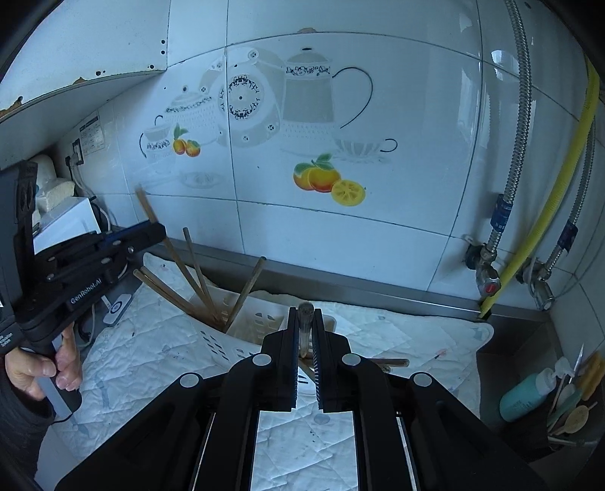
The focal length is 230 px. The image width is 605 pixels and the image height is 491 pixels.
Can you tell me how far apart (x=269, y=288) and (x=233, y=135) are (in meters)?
0.272

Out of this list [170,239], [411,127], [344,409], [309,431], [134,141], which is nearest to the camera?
[344,409]

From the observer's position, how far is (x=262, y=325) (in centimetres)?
31.3

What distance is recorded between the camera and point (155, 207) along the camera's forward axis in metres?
0.440

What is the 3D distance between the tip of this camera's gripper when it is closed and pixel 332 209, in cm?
22.4

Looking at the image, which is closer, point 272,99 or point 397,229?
point 272,99

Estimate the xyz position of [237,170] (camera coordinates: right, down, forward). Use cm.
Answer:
(-9.8, -13.2, 33.0)

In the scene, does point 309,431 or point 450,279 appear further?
point 450,279

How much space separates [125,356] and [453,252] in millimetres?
623

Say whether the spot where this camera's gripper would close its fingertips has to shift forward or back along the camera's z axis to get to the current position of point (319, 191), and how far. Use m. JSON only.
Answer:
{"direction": "forward", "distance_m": 0.184}

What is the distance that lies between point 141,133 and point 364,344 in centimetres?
59.2

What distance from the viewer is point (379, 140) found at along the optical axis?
0.246 m

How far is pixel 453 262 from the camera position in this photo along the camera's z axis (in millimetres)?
304

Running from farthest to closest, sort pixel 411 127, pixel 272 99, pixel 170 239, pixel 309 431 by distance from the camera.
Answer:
pixel 170 239, pixel 309 431, pixel 272 99, pixel 411 127

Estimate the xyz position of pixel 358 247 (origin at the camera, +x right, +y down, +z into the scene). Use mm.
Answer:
(86, -15, 346)

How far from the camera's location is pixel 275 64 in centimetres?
21.9

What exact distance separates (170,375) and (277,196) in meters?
0.363

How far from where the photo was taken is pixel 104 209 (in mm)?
523

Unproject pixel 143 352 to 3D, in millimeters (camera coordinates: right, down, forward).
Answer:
(-316, 191, 357)

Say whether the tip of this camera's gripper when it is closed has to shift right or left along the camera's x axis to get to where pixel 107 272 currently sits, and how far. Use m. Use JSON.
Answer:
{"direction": "left", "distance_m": 0.124}

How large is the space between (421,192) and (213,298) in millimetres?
322

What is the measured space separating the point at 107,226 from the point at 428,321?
82.9 cm

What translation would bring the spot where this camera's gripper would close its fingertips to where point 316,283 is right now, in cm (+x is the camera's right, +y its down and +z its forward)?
(2.3, 0.8, 25.8)

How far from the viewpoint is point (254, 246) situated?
41.2cm

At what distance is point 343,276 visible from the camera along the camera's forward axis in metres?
0.384

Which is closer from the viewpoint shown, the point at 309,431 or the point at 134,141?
the point at 309,431

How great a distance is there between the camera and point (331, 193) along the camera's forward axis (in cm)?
30.9
